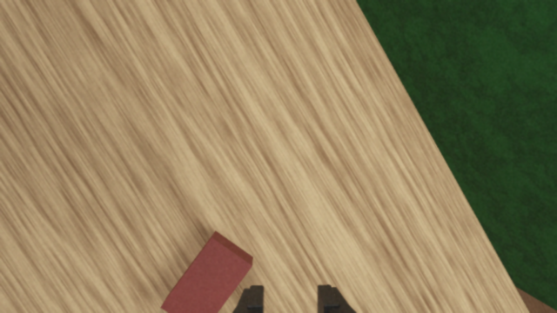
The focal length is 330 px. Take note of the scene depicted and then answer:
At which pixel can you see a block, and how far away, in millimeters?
[210, 277], 246 millimeters

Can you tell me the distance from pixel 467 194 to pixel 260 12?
90.5cm

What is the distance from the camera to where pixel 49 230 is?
25.7 centimetres

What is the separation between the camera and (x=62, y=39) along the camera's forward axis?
0.249m

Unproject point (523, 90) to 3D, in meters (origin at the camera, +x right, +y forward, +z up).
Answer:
(0.412, 0.556, 0.111)

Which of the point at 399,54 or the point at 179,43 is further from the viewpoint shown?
the point at 399,54

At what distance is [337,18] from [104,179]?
221mm

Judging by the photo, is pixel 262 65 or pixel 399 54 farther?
pixel 399 54

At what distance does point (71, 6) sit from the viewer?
24.8 centimetres

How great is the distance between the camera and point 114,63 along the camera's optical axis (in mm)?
252

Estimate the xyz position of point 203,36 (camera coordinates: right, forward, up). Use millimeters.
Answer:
(-58, 254, 93)

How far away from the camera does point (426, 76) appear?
800 mm

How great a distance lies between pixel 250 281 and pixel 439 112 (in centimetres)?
74.4

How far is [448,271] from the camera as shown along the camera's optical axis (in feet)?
0.901

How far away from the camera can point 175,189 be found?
26.0 cm

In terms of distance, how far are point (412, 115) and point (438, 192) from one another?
67 mm

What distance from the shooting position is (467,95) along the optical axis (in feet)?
2.285

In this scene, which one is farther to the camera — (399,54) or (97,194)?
(399,54)
